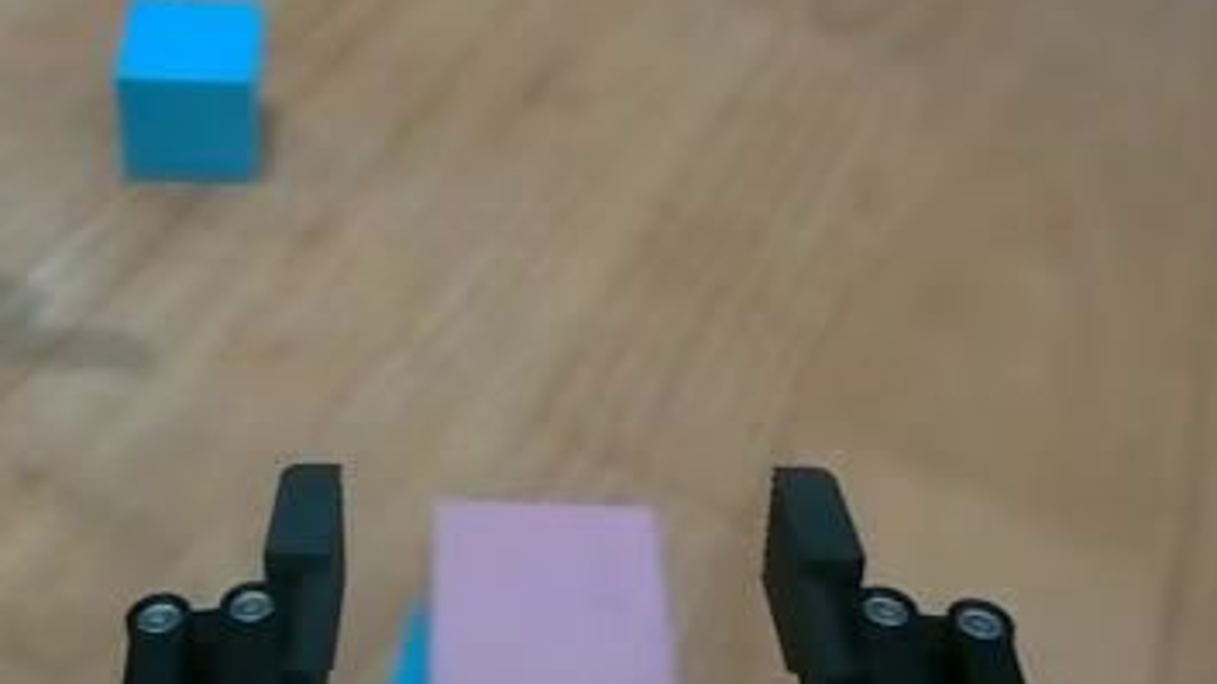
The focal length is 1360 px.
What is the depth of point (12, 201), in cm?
30.2
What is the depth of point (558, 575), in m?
0.174
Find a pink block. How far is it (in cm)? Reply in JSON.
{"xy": [548, 613], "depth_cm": 17.0}
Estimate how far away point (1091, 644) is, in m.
0.241
